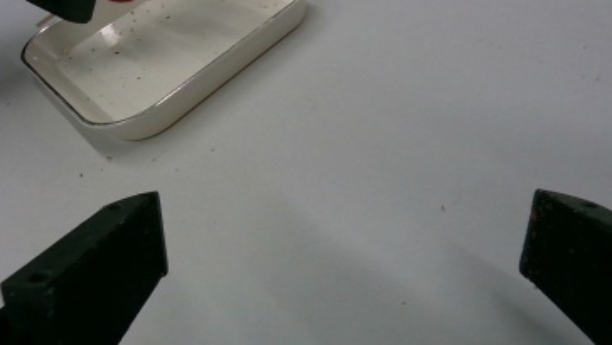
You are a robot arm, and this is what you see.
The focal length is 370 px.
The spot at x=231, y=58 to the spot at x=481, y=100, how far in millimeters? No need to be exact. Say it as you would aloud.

one hundred nineteen millimetres

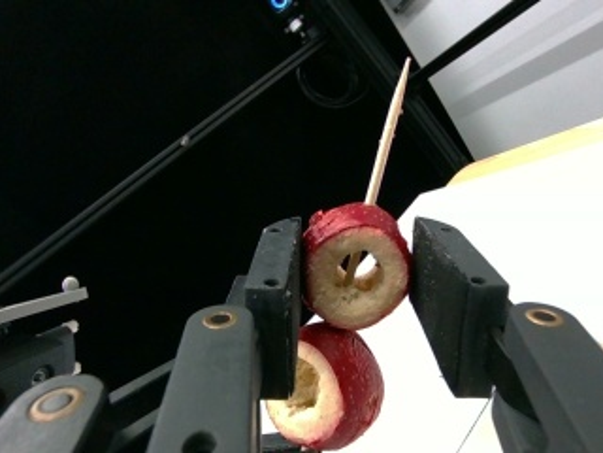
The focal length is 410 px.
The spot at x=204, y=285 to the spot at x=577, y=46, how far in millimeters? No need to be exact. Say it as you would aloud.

one thousand three hundred thirty-one millimetres

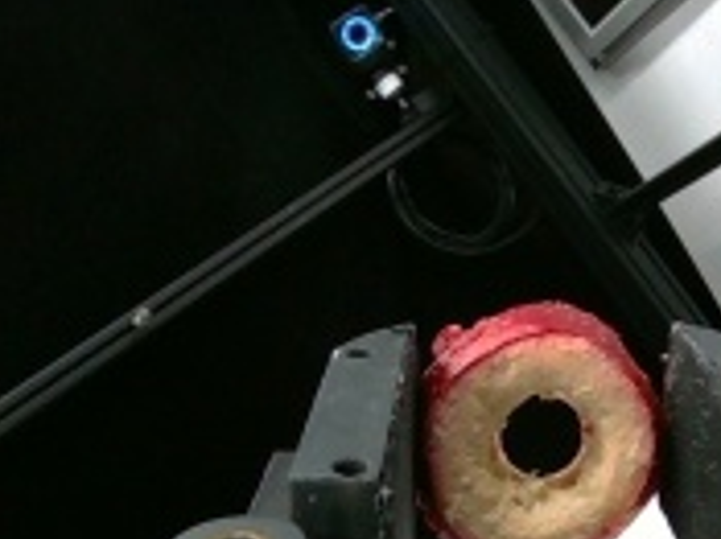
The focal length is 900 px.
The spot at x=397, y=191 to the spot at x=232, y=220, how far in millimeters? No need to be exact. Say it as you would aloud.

two hundred sixty millimetres

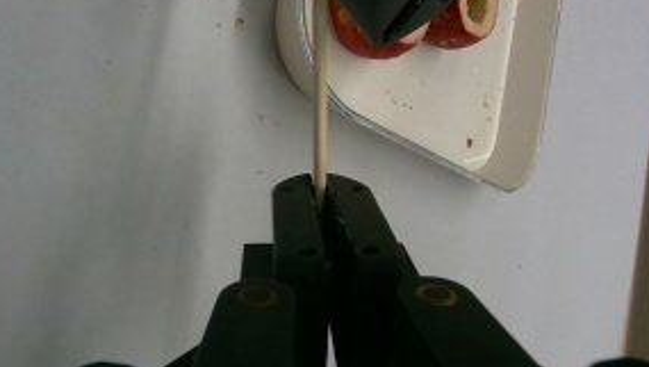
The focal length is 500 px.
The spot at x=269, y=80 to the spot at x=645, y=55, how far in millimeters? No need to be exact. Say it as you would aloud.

three hundred seventy-four millimetres

